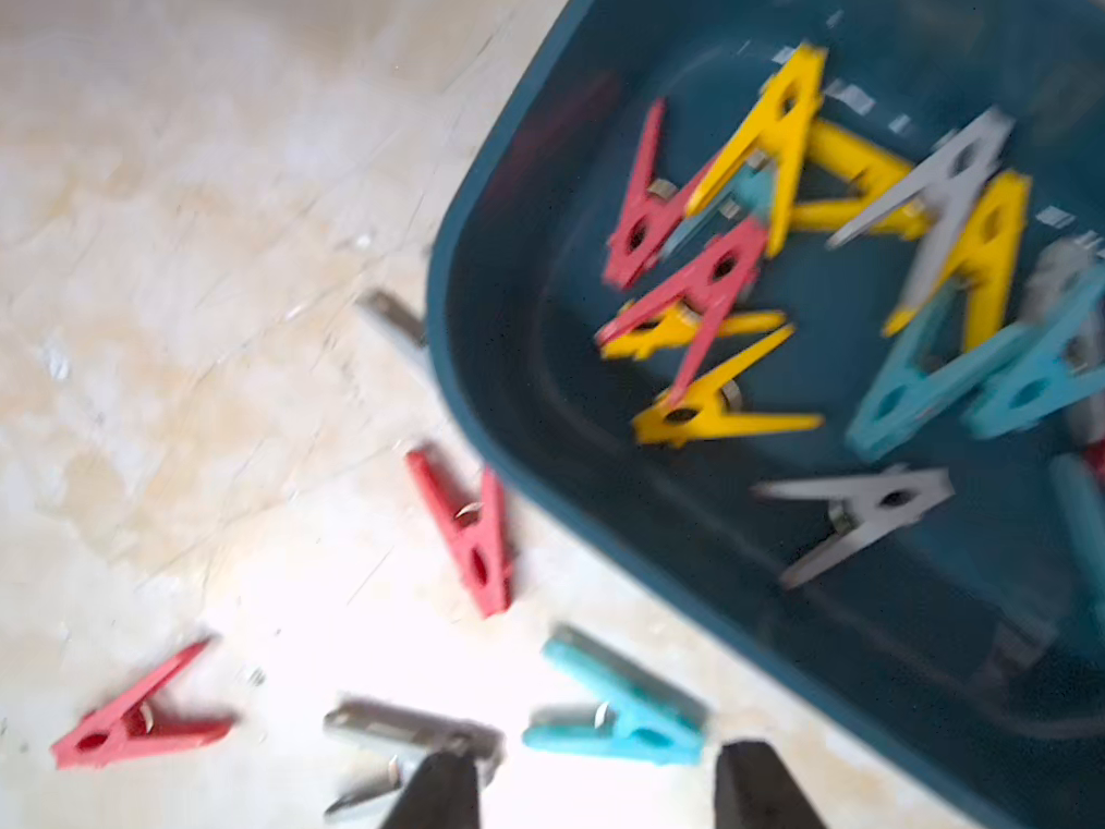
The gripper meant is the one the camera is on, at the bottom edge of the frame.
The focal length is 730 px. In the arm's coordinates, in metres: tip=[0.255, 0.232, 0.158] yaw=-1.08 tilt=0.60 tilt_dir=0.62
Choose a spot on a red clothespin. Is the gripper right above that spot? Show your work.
Red clothespin: pixel (120, 732)
Going straight down, the gripper lands at: (630, 620)
Error right in the image: about -0.167 m
Error up in the image: about -0.036 m
Image right, in the arm's axes = (cos(yaw), sin(yaw)) = (cos(-1.08), sin(-1.08)) = (0.471, -0.882)
Image up, in the arm's axes = (-sin(yaw), cos(yaw)) = (0.882, 0.471)
Move = error right * image right + error up * image up = -0.167 * (0.471, -0.882) + (-0.036) * (0.882, 0.471) = (-0.110, 0.130) m
New position = tip + move = (0.255, 0.232) + (-0.110, 0.130) = (0.145, 0.362) m
Distance to move = sqrt((-0.110)^2 + 0.130^2) = 0.170 m
Lined up (within 0.02 m)? 0.170 >= 0.02, so no
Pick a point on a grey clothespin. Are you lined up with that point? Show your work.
Grey clothespin: pixel (883, 500)
Going straight down, the gripper lands at: (630, 620)
Error right in the image: about 0.077 m
Error up in the image: about 0.037 m
Image right, in the arm's axes = (cos(yaw), sin(yaw)) = (cos(-1.08), sin(-1.08)) = (0.471, -0.882)
Image up, in the arm's axes = (-sin(yaw), cos(yaw)) = (0.882, 0.471)
Move = error right * image right + error up * image up = 0.077 * (0.471, -0.882) + 0.037 * (0.882, 0.471) = (0.069, -0.050) m
New position = tip + move = (0.255, 0.232) + (0.069, -0.050) = (0.324, 0.182) m
Distance to move = sqrt(0.069^2 + (-0.050)^2) = 0.085 m
Lined up (within 0.02 m)? 0.085 >= 0.02, so no
